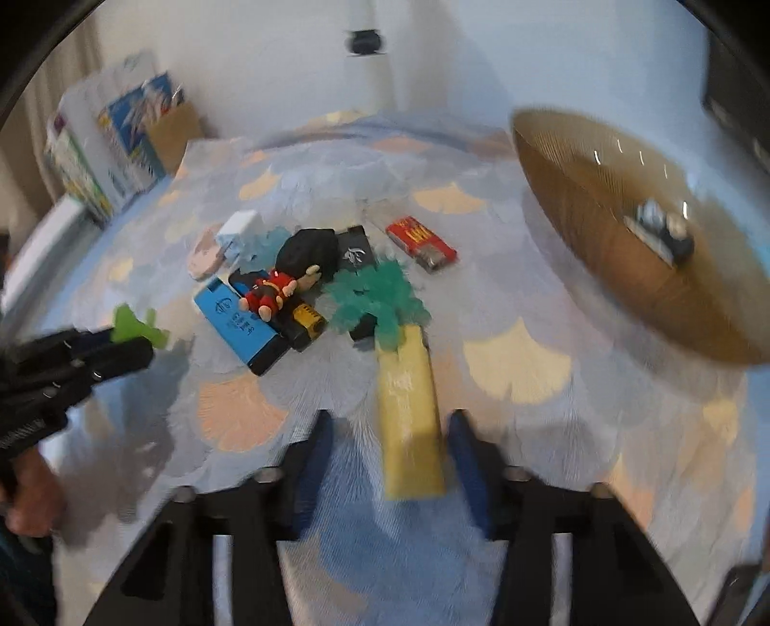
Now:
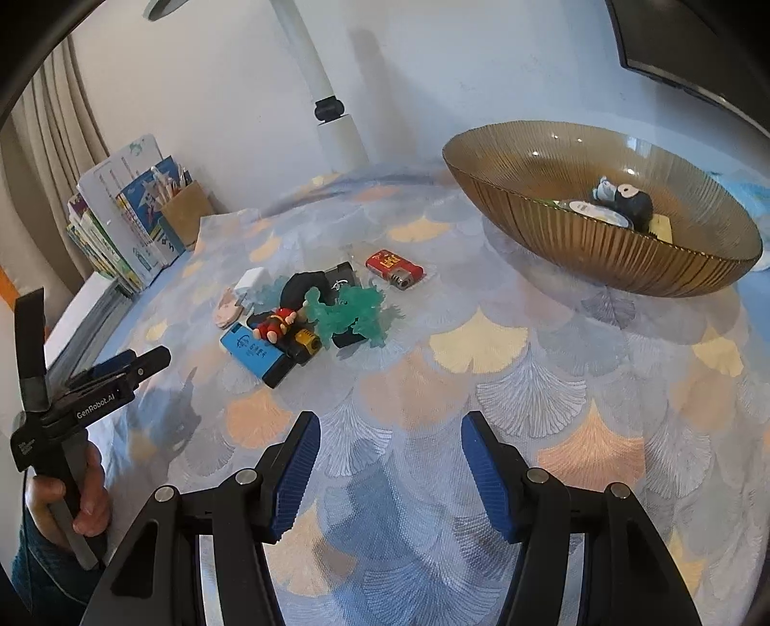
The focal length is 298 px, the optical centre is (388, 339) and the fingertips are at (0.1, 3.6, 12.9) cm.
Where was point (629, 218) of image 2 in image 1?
[672, 253]
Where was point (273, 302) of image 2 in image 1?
[266, 260]
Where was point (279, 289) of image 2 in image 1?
[275, 245]
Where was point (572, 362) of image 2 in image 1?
[609, 407]
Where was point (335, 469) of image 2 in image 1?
[343, 495]
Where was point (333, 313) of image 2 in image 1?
[346, 292]
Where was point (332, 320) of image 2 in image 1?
[344, 301]
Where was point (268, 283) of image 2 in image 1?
[260, 233]
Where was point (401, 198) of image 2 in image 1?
[430, 157]
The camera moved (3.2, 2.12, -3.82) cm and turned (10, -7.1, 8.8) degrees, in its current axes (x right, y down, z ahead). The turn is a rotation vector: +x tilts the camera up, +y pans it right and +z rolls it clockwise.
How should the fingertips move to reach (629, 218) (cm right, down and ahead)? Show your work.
Same point in image 1: (672, 253)
Lens distortion: too large to triangulate
Depth ≈ 17.7 cm
Right of the camera ≈ 20.9 cm
Down from the camera ≈ -10.4 cm
From the fingertips = (right, down, depth) - fingertips = (20.9, -10.4, 17.7) - (0.1, 3.6, 12.9) = (20.8, -14.0, 4.8) cm
If I closed now, would that point be between the fingertips? no
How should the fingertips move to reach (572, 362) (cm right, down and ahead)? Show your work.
Same point in image 1: (609, 407)
Lens distortion: too large to triangulate
Depth ≈ 13.4 cm
Right of the camera ≈ 9.7 cm
Down from the camera ≈ 1.2 cm
From the fingertips = (right, down, depth) - fingertips = (9.7, 1.2, 13.4) - (0.1, 3.6, 12.9) = (9.6, -2.4, 0.5) cm
If I closed now, would that point be between the fingertips? no
